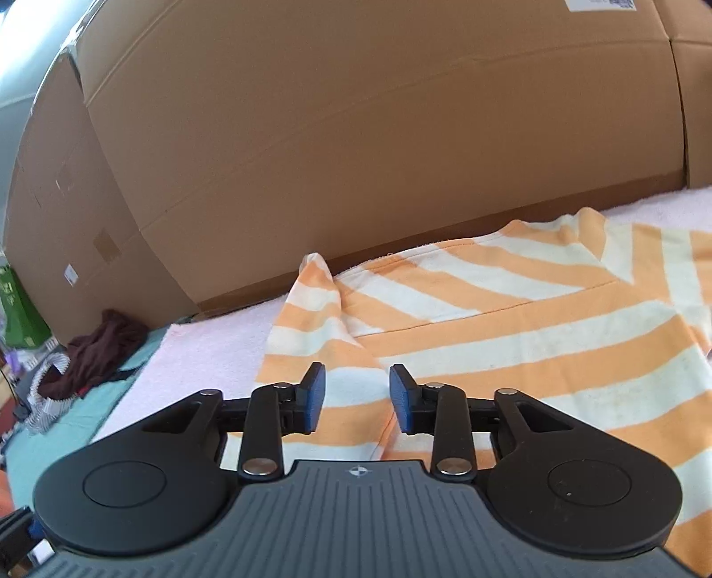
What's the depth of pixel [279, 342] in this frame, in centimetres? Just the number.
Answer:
27
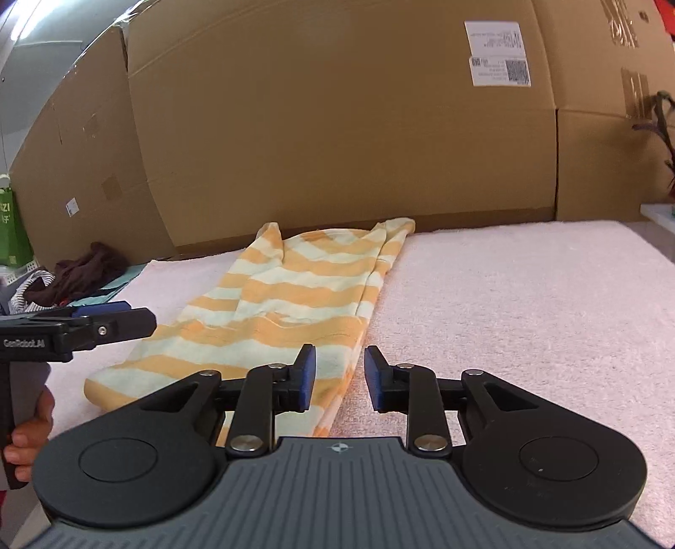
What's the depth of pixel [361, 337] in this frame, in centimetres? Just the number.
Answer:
22
